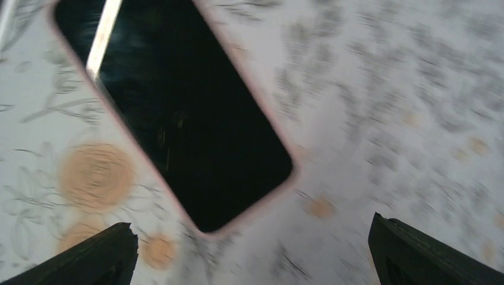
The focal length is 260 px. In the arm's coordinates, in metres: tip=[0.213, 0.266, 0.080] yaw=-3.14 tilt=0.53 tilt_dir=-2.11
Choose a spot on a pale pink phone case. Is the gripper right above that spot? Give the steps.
Pale pink phone case: pixel (260, 206)
Going straight down, the gripper lands at: (229, 200)
Error right in the image: about 0.020 m
Error up in the image: about -0.005 m
Image right, in the arm's axes = (cos(yaw), sin(yaw)) = (cos(-3.14), sin(-3.14)) = (-1.000, -0.002)
Image up, in the arm's axes = (-sin(yaw), cos(yaw)) = (0.002, -1.000)
Move = error right * image right + error up * image up = 0.020 * (-1.000, -0.002) + (-0.005) * (0.002, -1.000) = (-0.020, 0.005) m
New position = tip + move = (0.213, 0.266) + (-0.020, 0.005) = (0.193, 0.271) m
Distance to move = sqrt((-0.020)^2 + 0.005^2) = 0.021 m
Lined up (within 0.02 m)? 0.021 >= 0.02, so no
